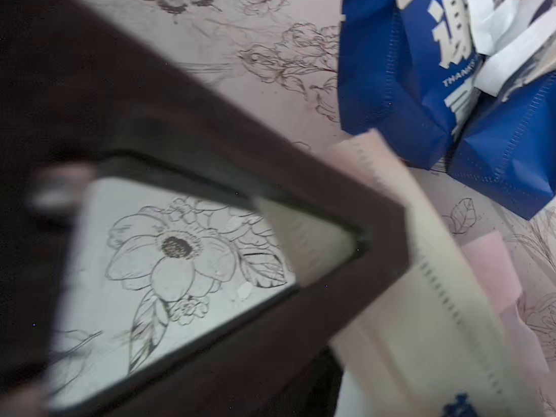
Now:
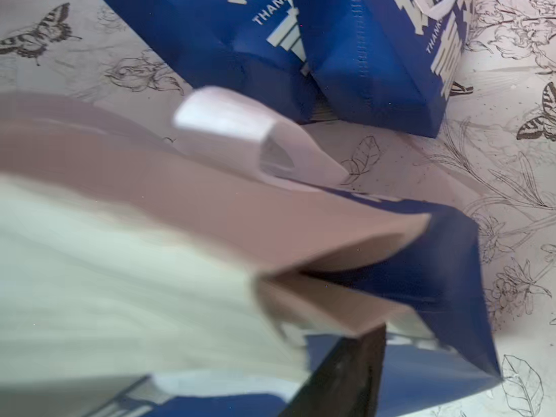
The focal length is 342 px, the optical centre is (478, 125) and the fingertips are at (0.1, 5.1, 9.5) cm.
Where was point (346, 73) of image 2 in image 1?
[493, 148]
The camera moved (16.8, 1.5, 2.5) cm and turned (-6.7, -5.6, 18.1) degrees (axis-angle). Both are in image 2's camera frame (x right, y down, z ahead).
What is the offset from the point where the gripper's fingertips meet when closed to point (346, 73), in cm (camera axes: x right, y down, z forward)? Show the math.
Match in image 1: (493, 148)
Lens distortion: small
With the camera's turn undone = (493, 148) rotated by (6.7, 5.6, -18.1) degrees = (526, 97)
Disparity in x = 526 - 346 = 180 px
Pixels from centre = 526 - 478 = 48 px
Depth = (focal length * move right - pixels from centre * move ahead) / disparity = (342 * 16.8 - 48 * 2.5) / 180 = (5745.6 - 120) / 180 = 5625.6 / 180 = 31.3 cm
Right of the camera ≈ -12.0 cm
Down from the camera ≈ -4.4 cm
Offset = (right, down, depth) - fingertips = (-12.0, -4.4, 31.3) - (0.1, 5.1, 9.5) = (-12.1, -9.5, 21.8) cm
Between the fingers? no
